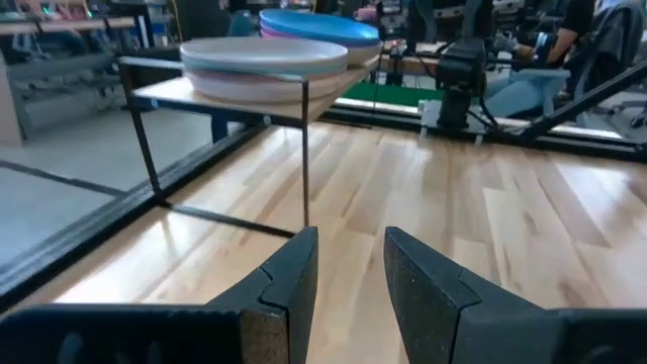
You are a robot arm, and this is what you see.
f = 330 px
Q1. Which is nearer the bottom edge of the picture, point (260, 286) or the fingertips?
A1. point (260, 286)

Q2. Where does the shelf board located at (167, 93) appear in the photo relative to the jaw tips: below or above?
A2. above

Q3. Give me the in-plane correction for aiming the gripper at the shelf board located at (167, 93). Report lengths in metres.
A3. 0.178 metres left and 0.029 metres up

